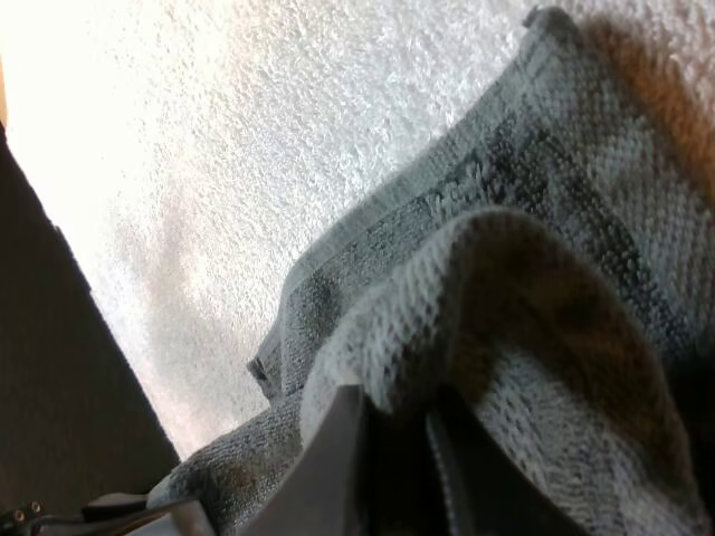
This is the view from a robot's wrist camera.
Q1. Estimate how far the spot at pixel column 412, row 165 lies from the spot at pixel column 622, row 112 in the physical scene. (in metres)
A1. approx. 0.076 metres

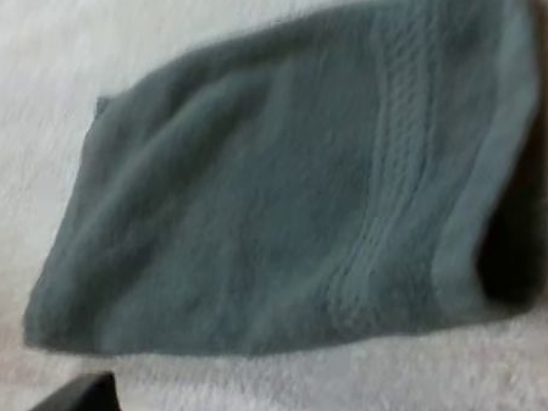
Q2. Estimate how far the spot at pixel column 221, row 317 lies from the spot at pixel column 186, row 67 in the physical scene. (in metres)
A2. approx. 0.143 metres

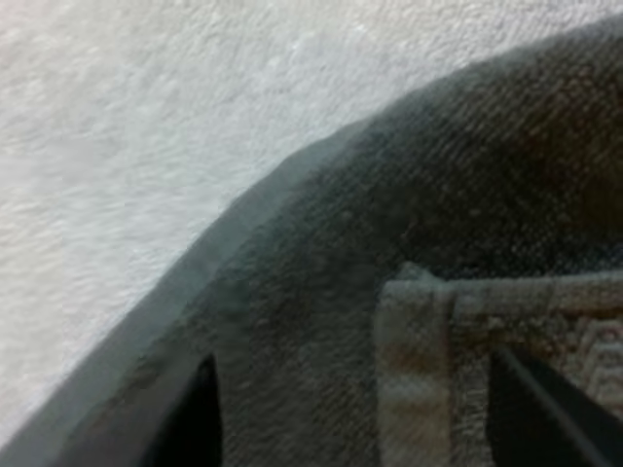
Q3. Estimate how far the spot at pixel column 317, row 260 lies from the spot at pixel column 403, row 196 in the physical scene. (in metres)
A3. approx. 0.026 metres

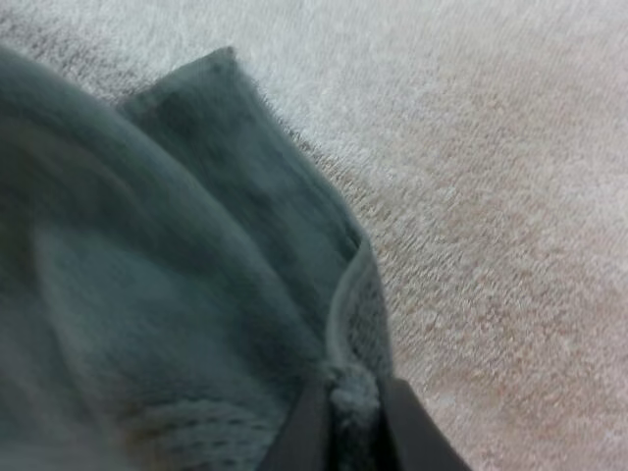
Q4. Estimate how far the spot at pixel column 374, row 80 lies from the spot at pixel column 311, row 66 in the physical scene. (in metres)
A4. approx. 0.034 metres

